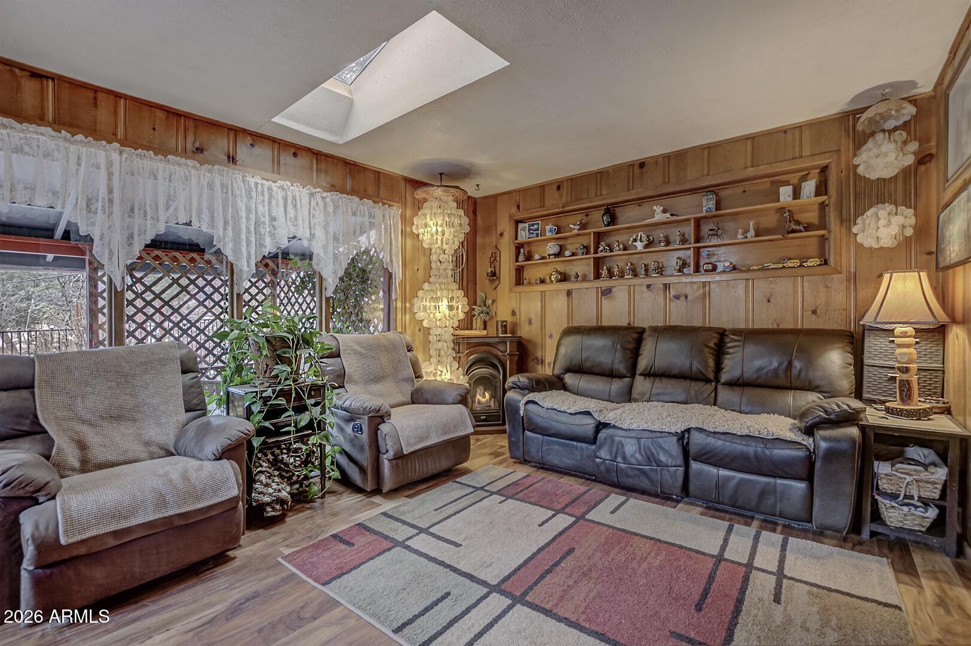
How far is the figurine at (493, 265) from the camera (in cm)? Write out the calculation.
Endpoints: (494, 247), (493, 280)
True size: about 34.4 cm
Size in the image = sqrt((494 - 493)^2 + (280 - 247)^2) = 33 px
Focal length: about 400 px
Distance from the camera = focal length * true size / size in the image = 400 * 34.4 / 33 = 417.0 cm
